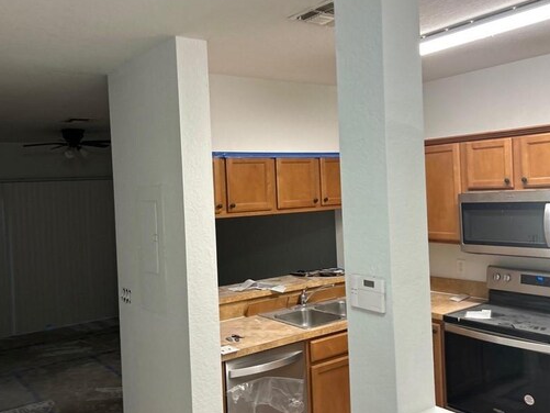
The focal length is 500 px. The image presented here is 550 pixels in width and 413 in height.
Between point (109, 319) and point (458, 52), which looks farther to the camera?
point (109, 319)

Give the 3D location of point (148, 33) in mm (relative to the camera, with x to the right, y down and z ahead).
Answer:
(-644, -881, 2544)

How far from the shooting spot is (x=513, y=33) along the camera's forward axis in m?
2.89

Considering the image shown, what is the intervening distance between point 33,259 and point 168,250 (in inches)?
204

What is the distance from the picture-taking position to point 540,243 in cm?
317

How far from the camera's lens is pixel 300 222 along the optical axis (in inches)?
190

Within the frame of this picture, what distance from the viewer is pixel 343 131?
5.71ft

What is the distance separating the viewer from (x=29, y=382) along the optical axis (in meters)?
5.13

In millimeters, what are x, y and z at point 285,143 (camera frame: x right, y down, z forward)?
(81, -478, 3824)

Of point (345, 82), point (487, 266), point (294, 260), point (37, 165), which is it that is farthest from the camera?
point (37, 165)

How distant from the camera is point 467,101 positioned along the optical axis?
395 centimetres

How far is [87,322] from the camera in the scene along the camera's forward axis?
7.55m

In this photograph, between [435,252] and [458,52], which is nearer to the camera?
[458,52]

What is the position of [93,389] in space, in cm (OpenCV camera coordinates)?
(-178, 179, 487)

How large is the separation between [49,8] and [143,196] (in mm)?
1225

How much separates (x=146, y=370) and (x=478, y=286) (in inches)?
99.1

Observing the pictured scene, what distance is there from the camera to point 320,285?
3999 millimetres

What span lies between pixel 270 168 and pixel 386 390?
2.15 m

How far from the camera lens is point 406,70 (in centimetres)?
163

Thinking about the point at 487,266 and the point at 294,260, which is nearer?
the point at 487,266

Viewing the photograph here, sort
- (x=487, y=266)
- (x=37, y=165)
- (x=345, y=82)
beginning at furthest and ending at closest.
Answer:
(x=37, y=165) > (x=487, y=266) > (x=345, y=82)

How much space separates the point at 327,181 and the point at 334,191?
0.10m

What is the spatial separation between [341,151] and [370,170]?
0.50 ft
